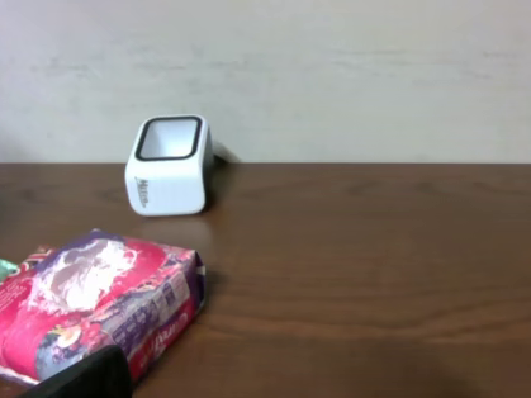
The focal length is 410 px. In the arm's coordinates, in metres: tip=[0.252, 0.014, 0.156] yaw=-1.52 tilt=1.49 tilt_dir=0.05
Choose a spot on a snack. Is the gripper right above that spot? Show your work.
Snack: at (112, 292)
Going straight down, the gripper lands: below the picture
Error right in the picture ~ -0.154 m
Error up in the picture ~ 0.161 m
Picture right, in the arm's axes = (cos(yaw), sin(yaw)) = (cos(-1.52), sin(-1.52)) = (0.051, -0.999)
Picture up, in the arm's axes = (-sin(yaw), cos(yaw)) = (0.999, 0.051)
Move = error right * picture right + error up * picture up = -0.154 * (0.051, -0.999) + 0.161 * (0.999, 0.051) = (0.153, 0.162) m
Goal = tip + move = (0.252, 0.014) + (0.153, 0.162) = (0.405, 0.176) m
Length of the move = sqrt(0.153**2 + 0.162**2) = 0.223 m
Lined up (within 0.02 m)? 0.223 >= 0.02, so no
